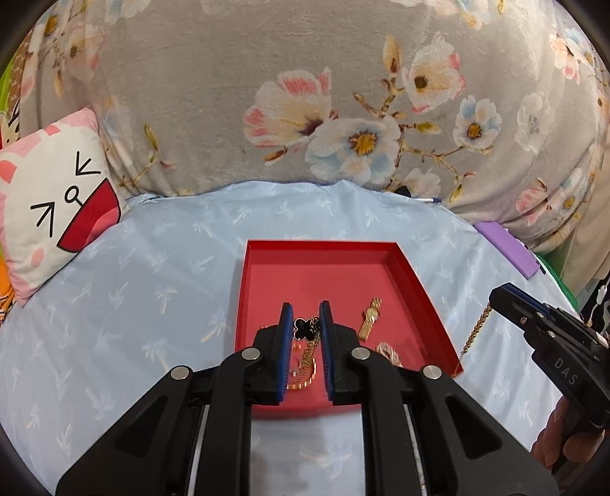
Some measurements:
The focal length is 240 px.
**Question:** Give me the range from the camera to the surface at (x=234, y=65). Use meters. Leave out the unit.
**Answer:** 0.32

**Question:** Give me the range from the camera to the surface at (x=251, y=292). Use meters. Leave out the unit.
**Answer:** 0.32

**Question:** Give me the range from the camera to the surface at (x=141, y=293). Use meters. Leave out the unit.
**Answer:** 0.29

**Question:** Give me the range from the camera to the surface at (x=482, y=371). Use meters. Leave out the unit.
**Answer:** 0.23

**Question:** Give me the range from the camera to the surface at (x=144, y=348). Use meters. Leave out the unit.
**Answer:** 0.22

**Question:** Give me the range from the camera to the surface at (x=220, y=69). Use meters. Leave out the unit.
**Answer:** 0.32

